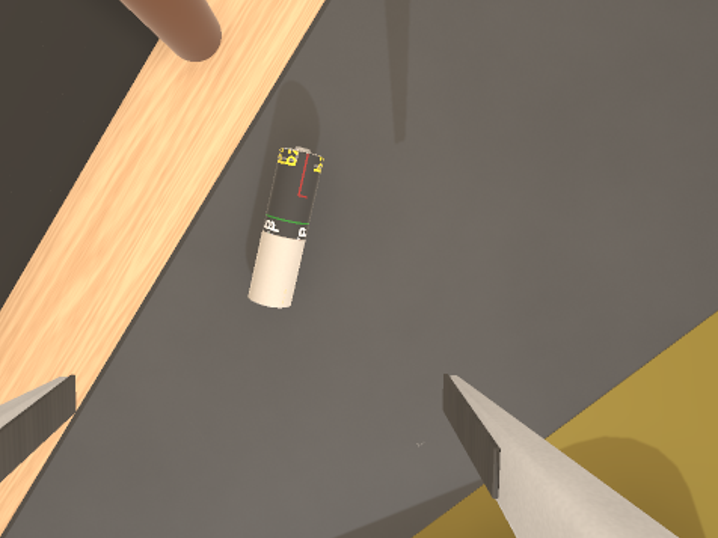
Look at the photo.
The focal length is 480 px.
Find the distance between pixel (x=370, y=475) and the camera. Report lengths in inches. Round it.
7 inches.

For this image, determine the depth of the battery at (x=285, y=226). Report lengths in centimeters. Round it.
Looks like 15 centimeters.

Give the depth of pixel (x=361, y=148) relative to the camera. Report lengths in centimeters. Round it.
Close to 16 centimeters.

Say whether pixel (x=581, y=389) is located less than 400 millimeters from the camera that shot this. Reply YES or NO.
YES.

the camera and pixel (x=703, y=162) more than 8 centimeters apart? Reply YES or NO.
YES.

